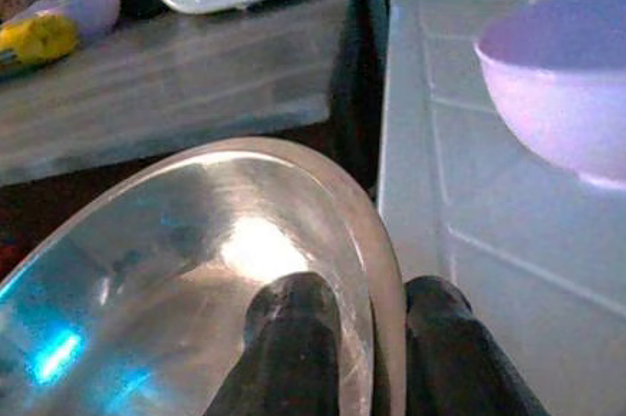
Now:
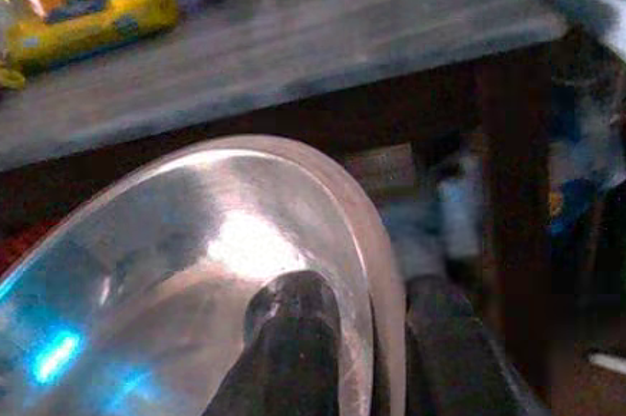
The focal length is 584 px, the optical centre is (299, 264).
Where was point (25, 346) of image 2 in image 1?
moved
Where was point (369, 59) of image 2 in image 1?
[143, 131]
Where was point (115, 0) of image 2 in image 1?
[4, 31]
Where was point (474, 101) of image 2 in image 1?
hidden
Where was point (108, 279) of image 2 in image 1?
moved
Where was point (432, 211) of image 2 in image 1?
hidden
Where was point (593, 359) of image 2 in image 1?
hidden
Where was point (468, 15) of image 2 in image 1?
[270, 80]
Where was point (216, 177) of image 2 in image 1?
moved
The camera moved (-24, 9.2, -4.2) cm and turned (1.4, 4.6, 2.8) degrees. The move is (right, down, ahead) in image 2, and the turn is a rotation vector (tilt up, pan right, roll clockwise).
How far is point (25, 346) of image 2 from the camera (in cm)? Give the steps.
In image 1: it moved, so can't triangulate
Depth ≈ 18.6 cm
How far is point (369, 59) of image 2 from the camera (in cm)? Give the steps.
In image 1: (143, 131)
Lens distortion: small
Without the rotation = (143, 131) rotated by (-1.4, -4.6, -2.8) degrees = (86, 152)
Disparity in x = 86 - 369 = -283 px
Pixels from centre = 86 - 299 = -213 px
Depth = (focal length × move right - pixels from centre × move ahead) / disparity = (584 × (-24) - (-213) × (-4.2)) / (-283) = (-14016 - 894.6) / (-283) = -14910.6 / (-283) = 52.7 cm
